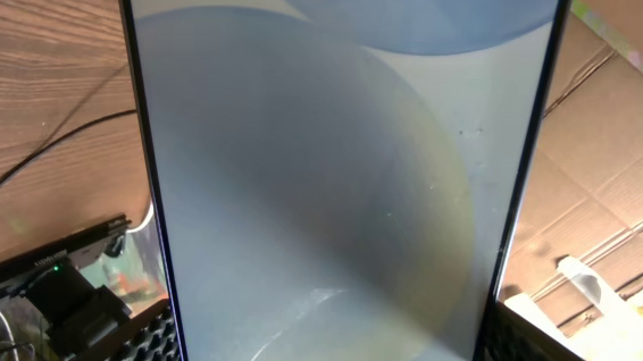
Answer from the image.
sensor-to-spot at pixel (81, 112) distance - 370 millimeters
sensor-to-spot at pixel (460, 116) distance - 68 millimeters
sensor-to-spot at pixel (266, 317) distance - 85 millimeters
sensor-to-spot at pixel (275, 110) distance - 68 millimeters
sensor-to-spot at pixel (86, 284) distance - 481 millimeters
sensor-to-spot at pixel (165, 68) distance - 66 millimeters
